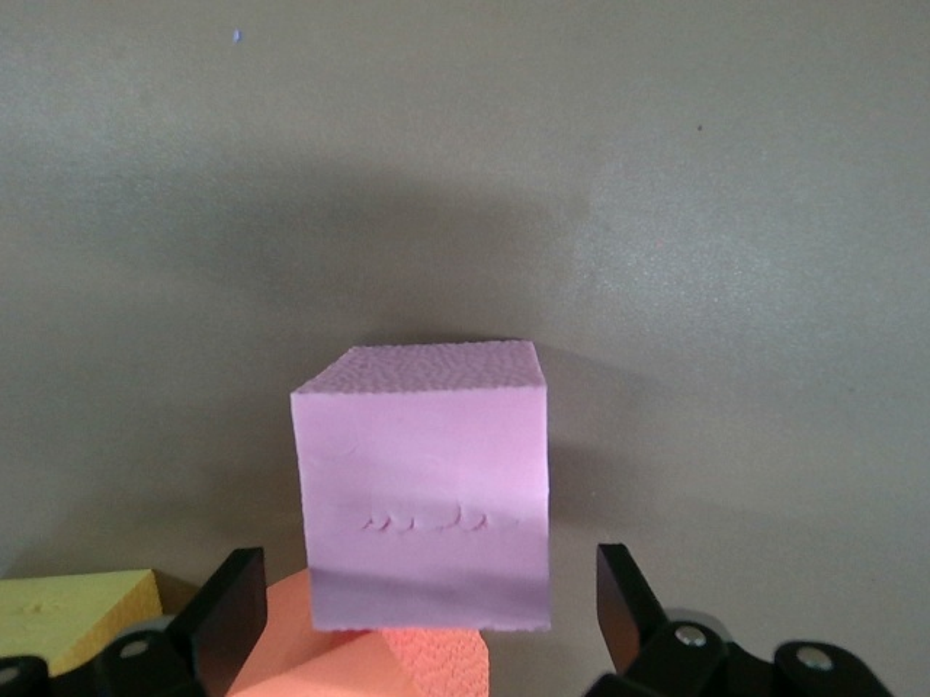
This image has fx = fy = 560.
**Does the yellow block at <73, 610> sit on the left-hand side of the gripper in this picture?**
Yep

**Does the orange block at <365, 654> sit on the left-hand side of the gripper in this picture?**
Yep

**Give the along-axis distance from the fingertip plane to the yellow block at <73, 610>. (Unit: metres) Reply in plain English.**
Still 0.022 meters.

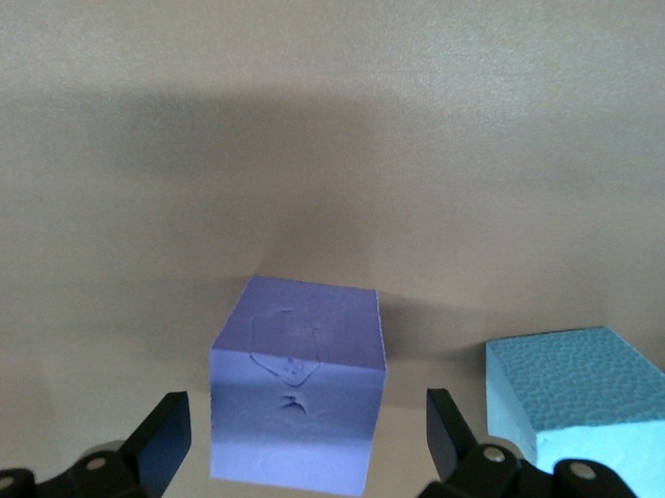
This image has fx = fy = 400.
**Does the light blue block at <572, 389> sit on the left-hand side of the gripper in this picture?**
Nope

